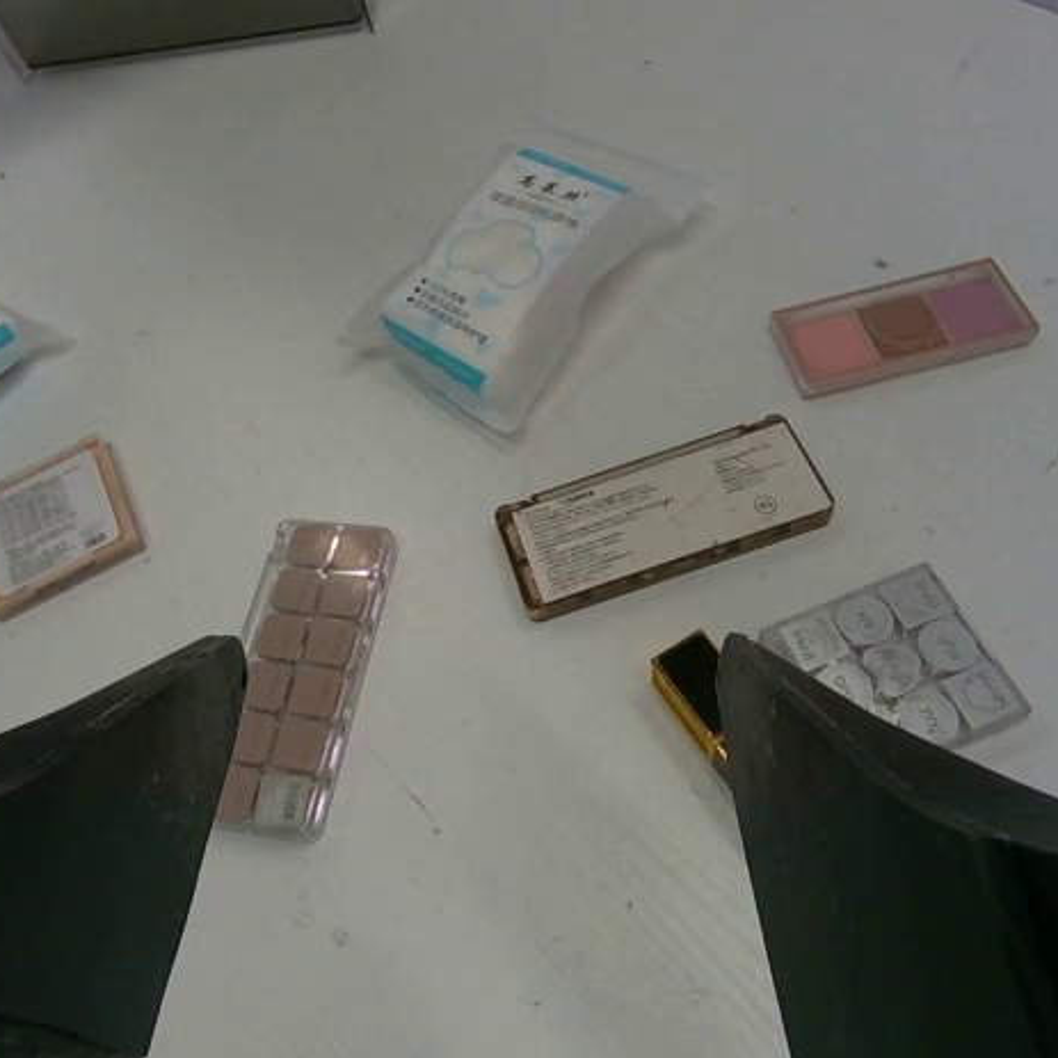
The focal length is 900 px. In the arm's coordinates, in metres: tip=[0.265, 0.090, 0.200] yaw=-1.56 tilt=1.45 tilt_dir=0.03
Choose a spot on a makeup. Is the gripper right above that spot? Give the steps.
Makeup: at (666, 519)
Going straight down, the gripper lands at: (561, 894)
Error right in the picture ≈ 0.047 m
Error up in the picture ≈ 0.141 m
Picture right, in the arm's axes = (cos(yaw), sin(yaw)) = (cos(-1.56), sin(-1.56)) = (0.011, -1.000)
Picture up, in the arm's axes = (-sin(yaw), cos(yaw)) = (1.000, 0.011)
Move = error right * picture right + error up * picture up = 0.047 * (0.011, -1.000) + 0.141 * (1.000, 0.011) = (0.142, -0.045) m
Target = tip + move = (0.265, 0.090) + (0.142, -0.045) = (0.407, 0.045) m
Length of the move = sqrt(0.142^2 + (-0.045)^2) = 0.149 m
Lined up (within 0.02 m)? 0.149 >= 0.02, so no
